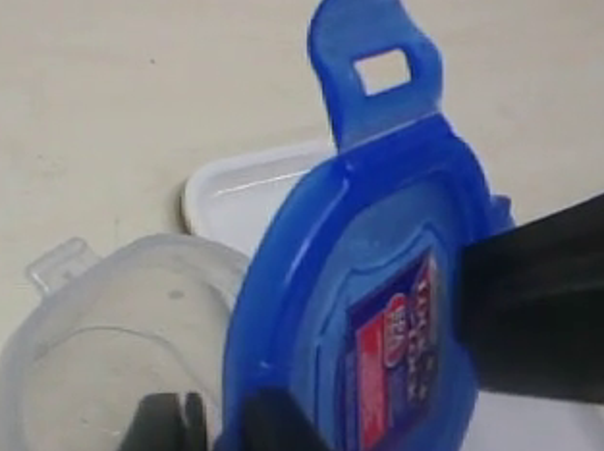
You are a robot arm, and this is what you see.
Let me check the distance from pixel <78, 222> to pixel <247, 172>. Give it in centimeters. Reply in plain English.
In the real scene, pixel <78, 222> and pixel <247, 172> are separated by 9.7 cm, point to point.
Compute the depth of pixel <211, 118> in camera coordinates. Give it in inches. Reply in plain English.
The depth of pixel <211, 118> is 18.8 in.
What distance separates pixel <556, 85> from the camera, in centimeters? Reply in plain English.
The range from the camera to pixel <556, 85> is 69.5 cm.
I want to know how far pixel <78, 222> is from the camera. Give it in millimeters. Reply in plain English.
Pixel <78, 222> lies at roughly 397 mm from the camera.
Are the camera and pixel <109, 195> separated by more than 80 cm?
no
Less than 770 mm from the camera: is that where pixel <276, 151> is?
yes
